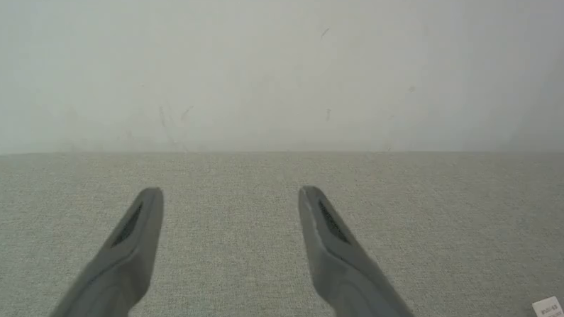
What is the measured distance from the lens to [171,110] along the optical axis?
1.760 feet

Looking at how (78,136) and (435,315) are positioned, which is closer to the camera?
(435,315)

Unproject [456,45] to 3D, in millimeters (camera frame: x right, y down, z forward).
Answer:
(255, -167, 538)

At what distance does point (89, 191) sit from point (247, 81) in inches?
10.86

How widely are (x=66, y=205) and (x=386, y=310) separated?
34.7cm

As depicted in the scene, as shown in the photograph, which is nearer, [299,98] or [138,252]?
[138,252]

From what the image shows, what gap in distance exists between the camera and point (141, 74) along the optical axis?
497mm

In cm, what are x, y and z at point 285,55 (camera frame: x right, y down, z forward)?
(0.4, -14.8, 51.1)

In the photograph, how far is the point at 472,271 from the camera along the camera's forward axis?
298mm

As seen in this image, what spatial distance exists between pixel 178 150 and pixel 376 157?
1.035ft

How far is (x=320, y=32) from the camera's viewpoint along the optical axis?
1.637 feet

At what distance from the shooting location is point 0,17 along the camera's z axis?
420mm

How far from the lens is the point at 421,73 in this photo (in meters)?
0.558

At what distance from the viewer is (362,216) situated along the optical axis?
0.344m

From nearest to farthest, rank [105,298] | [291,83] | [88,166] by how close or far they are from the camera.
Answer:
[105,298] < [88,166] < [291,83]

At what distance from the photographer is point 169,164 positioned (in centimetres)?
41.0

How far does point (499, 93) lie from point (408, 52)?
0.605 ft

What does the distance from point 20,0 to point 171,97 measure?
233mm

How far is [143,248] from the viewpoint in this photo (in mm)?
83

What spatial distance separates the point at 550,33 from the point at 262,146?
466mm

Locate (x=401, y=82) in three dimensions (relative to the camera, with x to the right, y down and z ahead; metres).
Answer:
(0.183, -0.117, 0.563)

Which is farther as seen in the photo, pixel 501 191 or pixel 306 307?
pixel 501 191

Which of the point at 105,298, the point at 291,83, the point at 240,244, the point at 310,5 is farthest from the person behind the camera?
the point at 291,83
